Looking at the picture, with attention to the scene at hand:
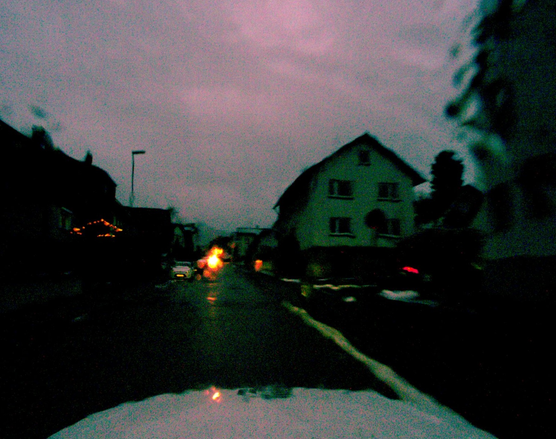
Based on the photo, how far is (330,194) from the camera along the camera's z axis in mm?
27616

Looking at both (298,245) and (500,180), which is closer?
(500,180)

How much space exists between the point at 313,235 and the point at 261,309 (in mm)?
16335

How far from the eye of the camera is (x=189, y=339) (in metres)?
6.63

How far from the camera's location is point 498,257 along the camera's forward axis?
10.7 metres

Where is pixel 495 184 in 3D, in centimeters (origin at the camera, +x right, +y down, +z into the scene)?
(659, -104, 1110)

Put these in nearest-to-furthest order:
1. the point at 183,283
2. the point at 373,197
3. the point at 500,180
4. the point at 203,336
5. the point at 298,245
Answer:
1. the point at 203,336
2. the point at 500,180
3. the point at 183,283
4. the point at 373,197
5. the point at 298,245

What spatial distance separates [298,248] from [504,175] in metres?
17.9

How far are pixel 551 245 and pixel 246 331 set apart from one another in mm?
6851

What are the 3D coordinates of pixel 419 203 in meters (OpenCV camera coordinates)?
(11.25, -1.21, 28.71)

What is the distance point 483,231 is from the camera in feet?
39.7

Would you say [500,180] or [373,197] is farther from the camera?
[373,197]

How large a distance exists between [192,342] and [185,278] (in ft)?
66.2

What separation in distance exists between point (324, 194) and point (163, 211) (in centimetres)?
2529

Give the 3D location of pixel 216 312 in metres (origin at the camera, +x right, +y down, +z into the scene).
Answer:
(-1.88, 2.76, 10.06)

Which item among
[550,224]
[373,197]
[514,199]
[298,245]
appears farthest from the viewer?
[298,245]

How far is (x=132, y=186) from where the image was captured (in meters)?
20.7

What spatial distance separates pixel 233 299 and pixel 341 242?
50.3 feet

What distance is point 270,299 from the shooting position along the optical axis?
14025 millimetres

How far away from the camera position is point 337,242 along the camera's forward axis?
27.1m

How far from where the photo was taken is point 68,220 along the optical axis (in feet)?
77.5

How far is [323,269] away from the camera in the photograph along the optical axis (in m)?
26.4

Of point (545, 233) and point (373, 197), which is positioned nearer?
point (545, 233)
